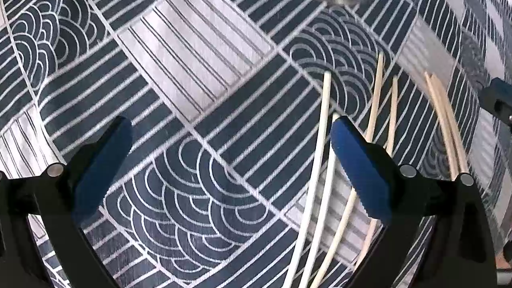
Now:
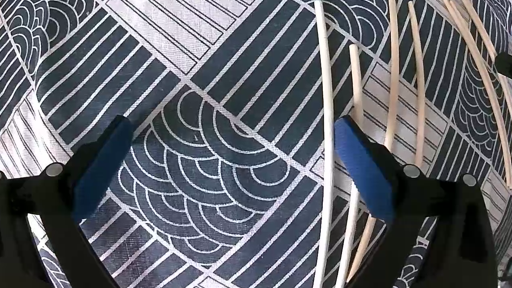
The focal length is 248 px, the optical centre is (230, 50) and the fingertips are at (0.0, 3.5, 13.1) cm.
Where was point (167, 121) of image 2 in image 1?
[168, 161]
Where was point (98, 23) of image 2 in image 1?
[108, 54]
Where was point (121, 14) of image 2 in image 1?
[132, 51]
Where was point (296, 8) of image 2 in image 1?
[294, 74]
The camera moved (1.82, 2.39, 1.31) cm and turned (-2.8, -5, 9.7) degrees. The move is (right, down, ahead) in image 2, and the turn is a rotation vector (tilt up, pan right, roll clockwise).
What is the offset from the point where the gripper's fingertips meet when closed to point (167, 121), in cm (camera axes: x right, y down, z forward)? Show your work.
Same point in image 1: (168, 161)
Lens distortion: significant, but it mostly cancels in the depth
Corrected for the turn = (168, 161) rotated by (2.8, 5, -9.7) degrees = (209, 152)
Shift in x = 209 - 167 = 42 px
Pixels from centre = 209 - 230 = -21 px
Depth = (focal length × move right - pixels from centre × move ahead) / shift = (248 × 1.82 - (-21) × 1.31) / 42 = (451.36 - (-27.51)) / 42 = 478.87 / 42 = 11.4 cm
Right of the camera ≈ -3.0 cm
Down from the camera ≈ 3.4 cm
From the fingertips = (right, down, depth) - fingertips = (-3.0, 3.4, 11.4) - (0.0, 3.5, 13.1) = (-3.0, -0.1, -1.7) cm
Would the fingertips close on that exact spot? maybe
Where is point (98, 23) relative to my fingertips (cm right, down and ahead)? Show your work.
Same point in image 1: (108, 54)
Lens distortion: too large to triangulate
Estimated depth ≈ 13.6 cm
Right of the camera ≈ -8.1 cm
Down from the camera ≈ -1.7 cm
From the fingertips = (right, down, depth) - fingertips = (-8.1, -1.7, 13.6) - (0.0, 3.5, 13.1) = (-8.1, -5.2, 0.5) cm
Would the fingertips close on that exact spot? no
